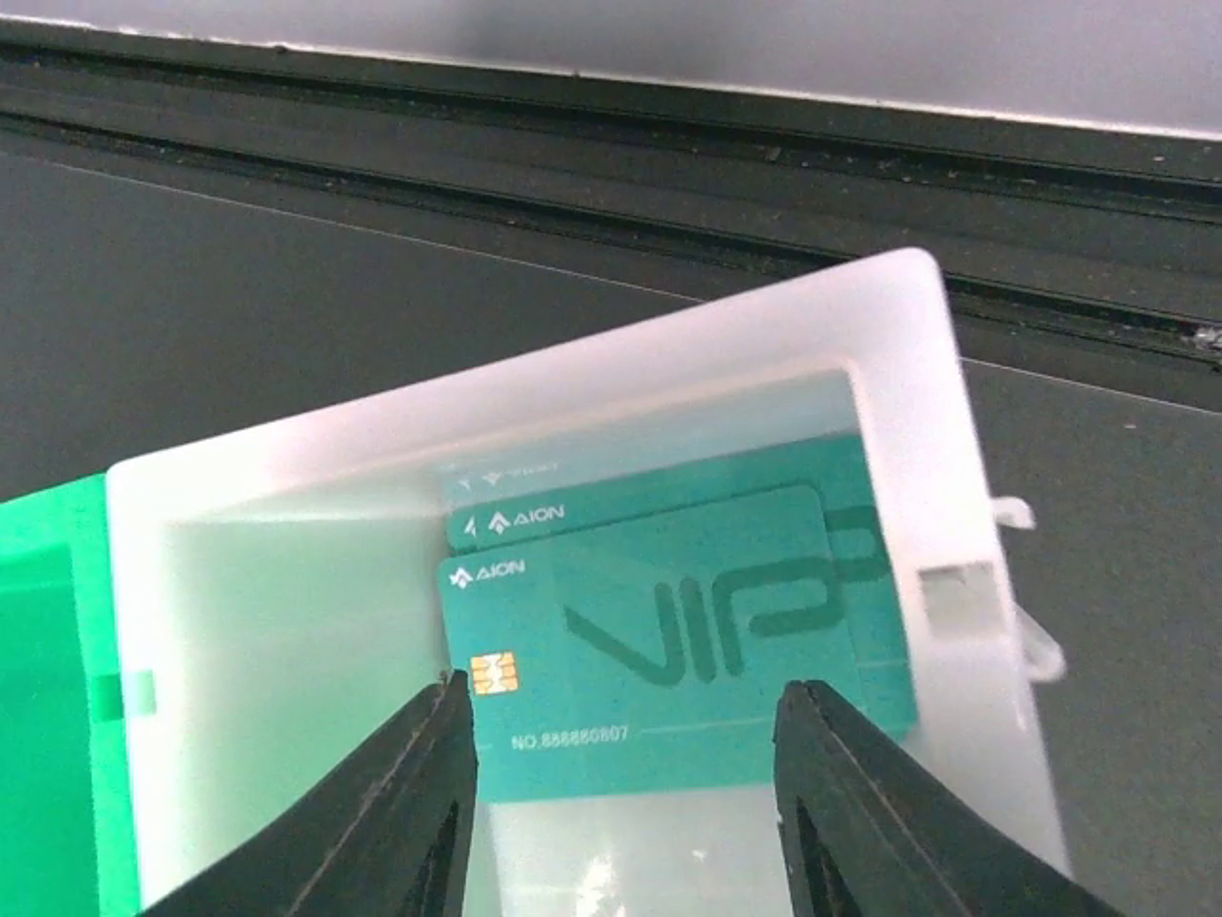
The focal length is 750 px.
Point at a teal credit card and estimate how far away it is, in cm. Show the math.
Location: (631, 650)
Edges: (650, 517), (706, 786)
Size in pixels = sqrt((706 - 650)^2 + (786 - 517)^2) = 275 px
Real size: about 5.4 cm
Distance = focal length * real size / size in pixels = 750 * 5.4 / 275 = 14.7 cm
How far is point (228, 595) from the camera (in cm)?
12.1
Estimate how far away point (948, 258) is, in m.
0.159
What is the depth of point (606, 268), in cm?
17.9
